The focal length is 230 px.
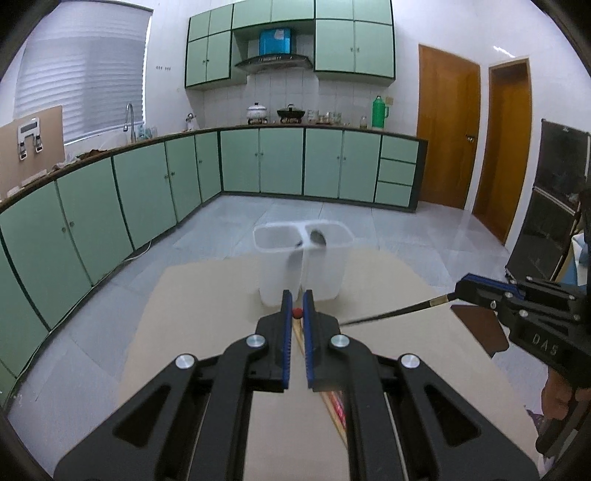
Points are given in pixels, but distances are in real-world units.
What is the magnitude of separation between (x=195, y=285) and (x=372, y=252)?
0.41 meters

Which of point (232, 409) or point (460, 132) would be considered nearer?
point (232, 409)

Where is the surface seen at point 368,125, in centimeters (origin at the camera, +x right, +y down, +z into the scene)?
(71.6, -116.6, 199.2)

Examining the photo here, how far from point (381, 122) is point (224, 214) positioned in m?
1.73

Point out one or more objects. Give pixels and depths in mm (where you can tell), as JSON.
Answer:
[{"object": "spoon", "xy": [317, 236], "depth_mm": 322}, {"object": "white two-compartment holder", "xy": [284, 273], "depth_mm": 337}, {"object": "black chopstick", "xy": [388, 315]}, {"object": "beige table", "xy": [207, 296], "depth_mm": 389}]

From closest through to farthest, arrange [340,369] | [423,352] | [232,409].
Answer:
[232,409]
[340,369]
[423,352]

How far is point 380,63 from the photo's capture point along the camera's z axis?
1564 mm

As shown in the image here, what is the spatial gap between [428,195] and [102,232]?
3.29 m

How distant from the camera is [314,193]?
229.7 cm

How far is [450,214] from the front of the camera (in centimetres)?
221.7

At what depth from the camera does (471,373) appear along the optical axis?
0.23m

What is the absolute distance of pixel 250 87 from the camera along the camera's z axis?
2329mm

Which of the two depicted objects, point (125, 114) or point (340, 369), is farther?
point (125, 114)

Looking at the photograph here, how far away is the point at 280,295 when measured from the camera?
14.26 inches

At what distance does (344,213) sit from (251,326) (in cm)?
183.3

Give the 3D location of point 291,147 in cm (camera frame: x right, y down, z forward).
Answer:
(-4.8, -92.9, 210.8)

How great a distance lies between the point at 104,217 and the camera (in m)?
1.02

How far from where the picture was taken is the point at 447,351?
0.27 metres
